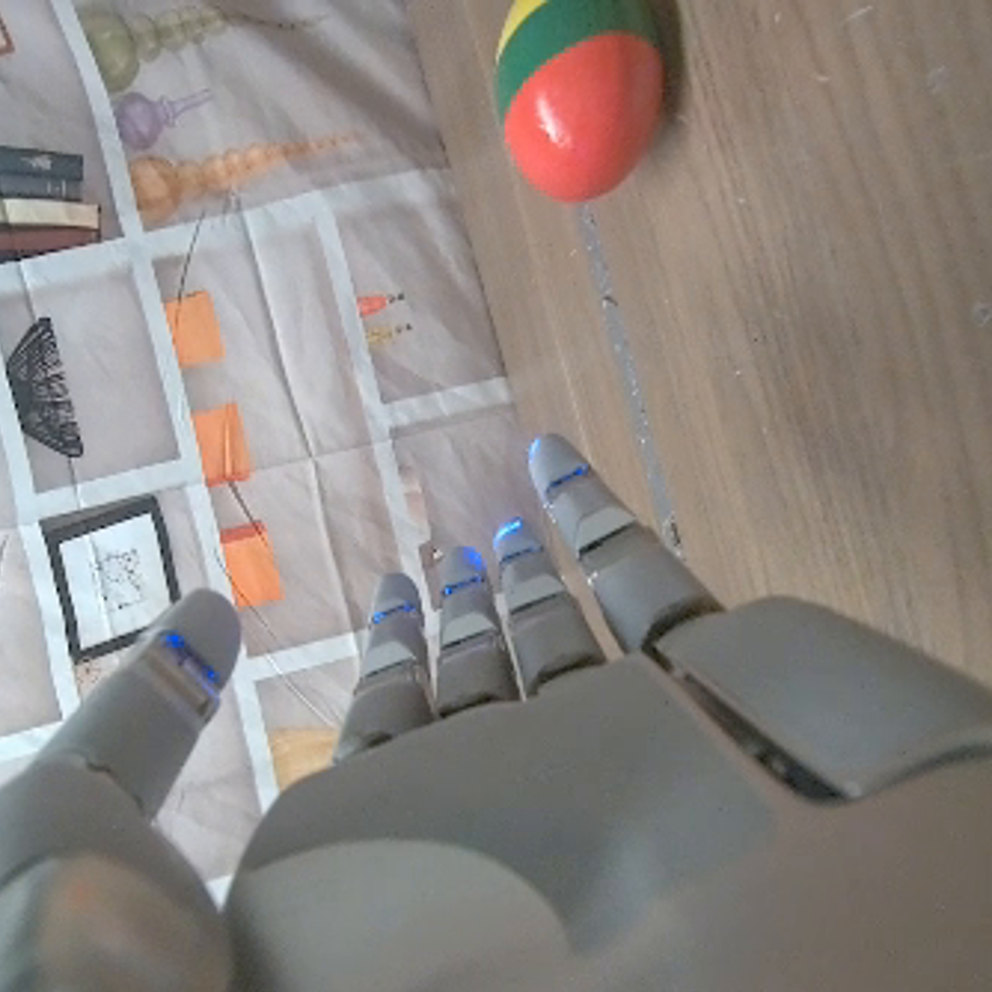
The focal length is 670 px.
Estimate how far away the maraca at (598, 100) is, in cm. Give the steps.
Actual size ≈ 5.4 cm
Edges: (497, 100), (663, 100)
Size in the image = 663 - 497 = 166 px
Depth = focal length · actual size / size in the image = 670 · 5.4 / 166 = 21.8 cm
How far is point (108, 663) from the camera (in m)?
0.54
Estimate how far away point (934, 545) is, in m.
0.17
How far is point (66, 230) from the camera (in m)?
0.56
